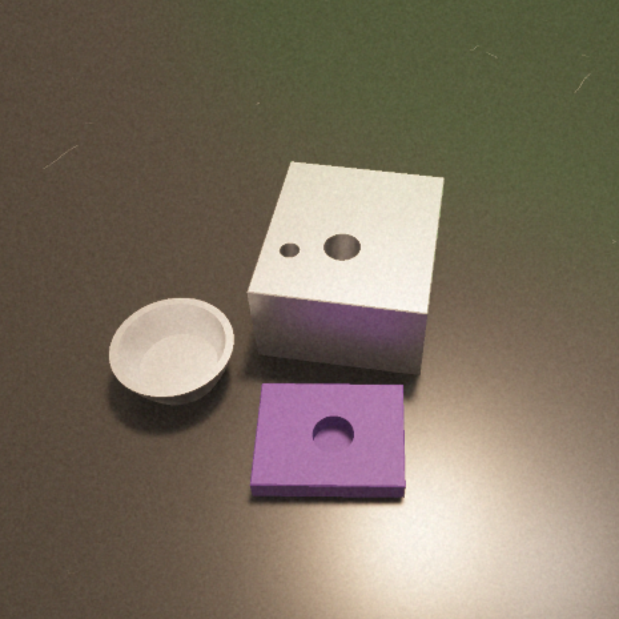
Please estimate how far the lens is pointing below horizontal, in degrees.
Approx. 51 degrees.

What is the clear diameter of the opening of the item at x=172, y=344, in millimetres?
Approx. 49 mm.

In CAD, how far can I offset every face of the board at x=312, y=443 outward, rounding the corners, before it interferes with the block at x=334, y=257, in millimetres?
Approx. 13 mm.

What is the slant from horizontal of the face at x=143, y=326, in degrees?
Approx. 70 degrees.

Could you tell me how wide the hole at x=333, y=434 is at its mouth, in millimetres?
Approx. 18 mm.

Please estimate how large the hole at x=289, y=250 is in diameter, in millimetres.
Approx. 10 mm.

